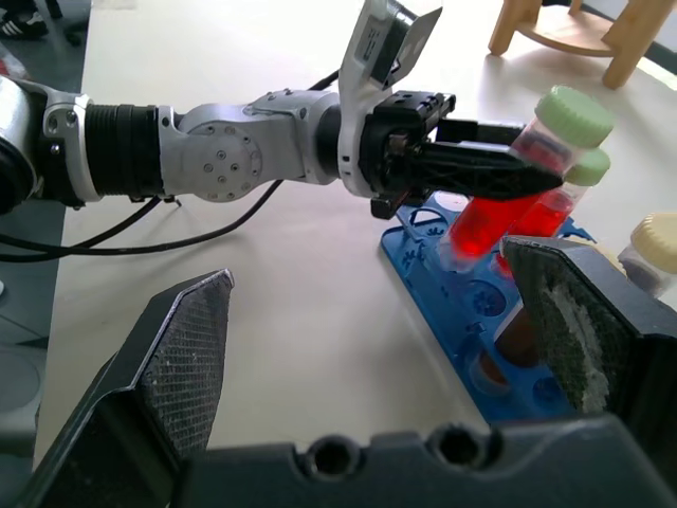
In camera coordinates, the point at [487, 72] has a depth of 23.0 in.
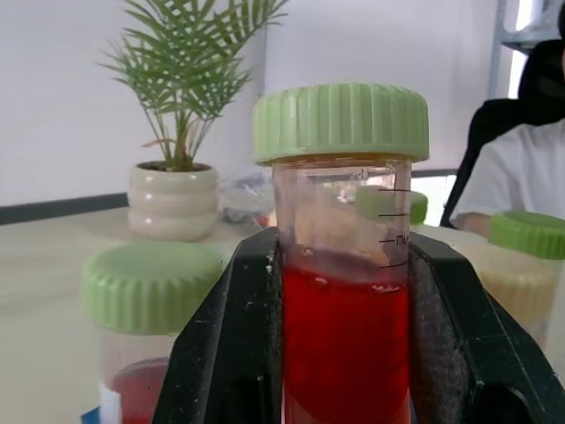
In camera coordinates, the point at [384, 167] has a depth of 3.0 in.
